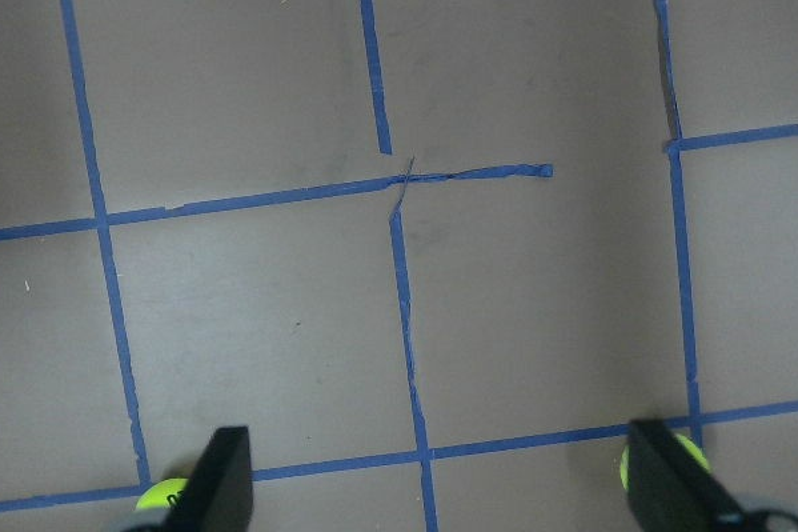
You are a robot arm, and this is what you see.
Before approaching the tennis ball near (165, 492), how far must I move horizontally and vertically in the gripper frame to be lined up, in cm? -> 19.6 cm to the left, 20.3 cm down
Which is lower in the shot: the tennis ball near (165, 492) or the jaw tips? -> the tennis ball near (165, 492)
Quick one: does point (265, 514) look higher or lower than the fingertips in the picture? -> lower
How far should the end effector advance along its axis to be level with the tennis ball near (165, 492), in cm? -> 31.9 cm
